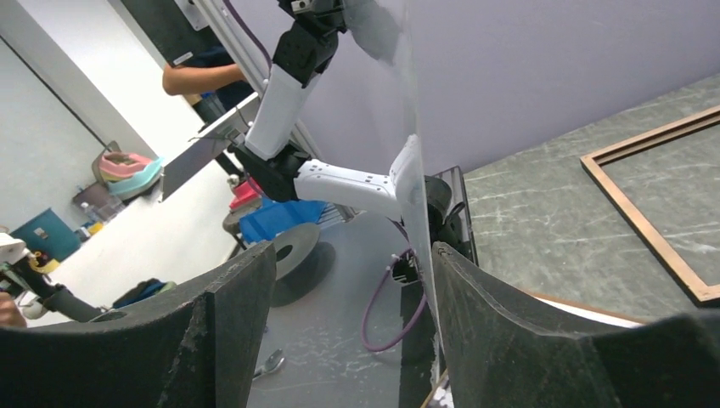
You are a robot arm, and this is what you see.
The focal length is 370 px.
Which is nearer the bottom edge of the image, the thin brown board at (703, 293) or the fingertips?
The thin brown board at (703, 293).
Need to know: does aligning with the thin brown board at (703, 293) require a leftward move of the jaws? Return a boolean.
false
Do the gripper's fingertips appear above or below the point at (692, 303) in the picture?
Above.
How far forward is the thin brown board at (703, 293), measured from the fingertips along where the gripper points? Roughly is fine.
9 cm.
